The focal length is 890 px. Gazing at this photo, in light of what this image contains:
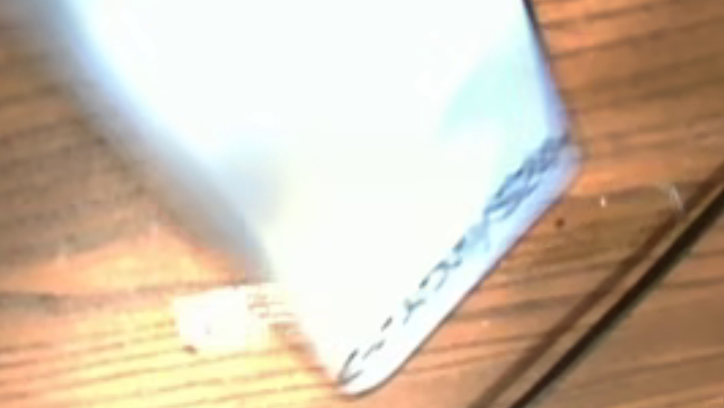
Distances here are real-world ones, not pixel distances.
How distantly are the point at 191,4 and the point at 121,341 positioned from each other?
83 millimetres

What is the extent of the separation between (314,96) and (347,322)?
6.2 centimetres

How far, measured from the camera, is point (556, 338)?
0.243 m

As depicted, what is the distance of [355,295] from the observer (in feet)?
0.705

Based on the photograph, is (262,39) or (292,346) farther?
(292,346)

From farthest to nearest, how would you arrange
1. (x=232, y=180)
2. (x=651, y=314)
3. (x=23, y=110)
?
(x=651, y=314) > (x=232, y=180) > (x=23, y=110)

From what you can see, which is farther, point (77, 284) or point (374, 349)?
point (374, 349)

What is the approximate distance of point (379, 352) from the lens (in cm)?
22.7

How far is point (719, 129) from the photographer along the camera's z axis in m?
0.220

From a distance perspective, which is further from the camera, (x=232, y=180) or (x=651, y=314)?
(x=651, y=314)

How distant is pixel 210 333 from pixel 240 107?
2.32 inches

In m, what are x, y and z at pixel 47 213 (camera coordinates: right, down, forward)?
(-0.066, 0.002, 0.183)

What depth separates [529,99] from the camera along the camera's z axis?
0.655ft

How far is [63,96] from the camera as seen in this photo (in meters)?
0.171

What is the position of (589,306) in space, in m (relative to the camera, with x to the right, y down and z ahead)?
(0.061, 0.027, 0.240)

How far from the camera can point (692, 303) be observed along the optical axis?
0.250m

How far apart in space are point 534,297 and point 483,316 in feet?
0.048

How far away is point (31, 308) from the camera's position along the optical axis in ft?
0.633

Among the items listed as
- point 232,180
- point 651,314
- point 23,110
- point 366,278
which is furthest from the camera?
point 651,314

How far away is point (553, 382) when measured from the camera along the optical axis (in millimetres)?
248

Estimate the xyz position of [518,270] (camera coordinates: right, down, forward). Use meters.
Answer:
(0.039, 0.017, 0.226)
